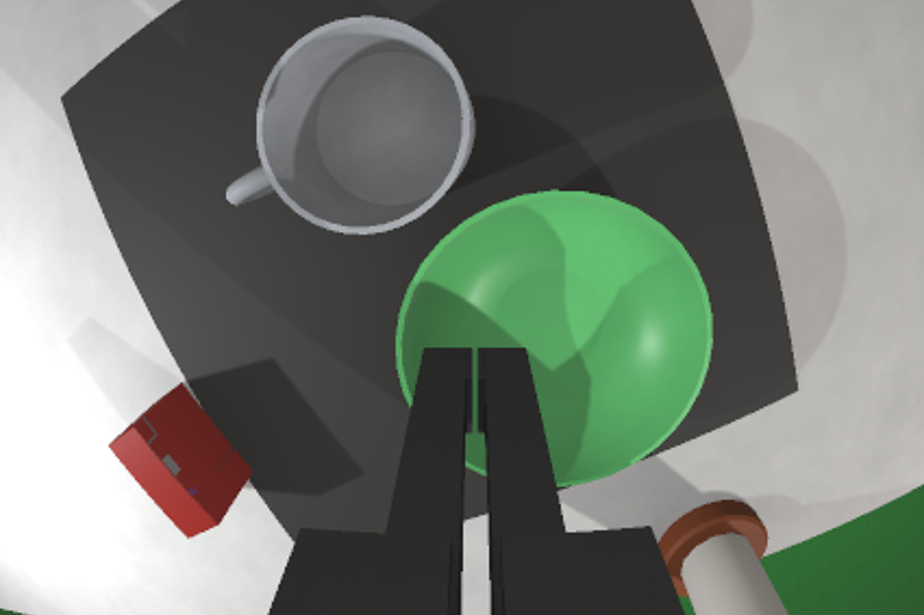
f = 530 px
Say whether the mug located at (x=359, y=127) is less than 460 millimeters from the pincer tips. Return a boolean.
true

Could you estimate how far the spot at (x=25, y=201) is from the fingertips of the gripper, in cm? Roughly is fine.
38 centimeters

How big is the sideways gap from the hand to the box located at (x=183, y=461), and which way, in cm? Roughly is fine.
left 18 centimeters

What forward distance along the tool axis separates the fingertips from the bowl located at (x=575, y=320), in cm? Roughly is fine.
16 centimeters

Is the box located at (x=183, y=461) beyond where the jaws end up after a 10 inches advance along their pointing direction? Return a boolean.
false

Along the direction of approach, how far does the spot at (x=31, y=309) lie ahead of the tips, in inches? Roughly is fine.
7 inches

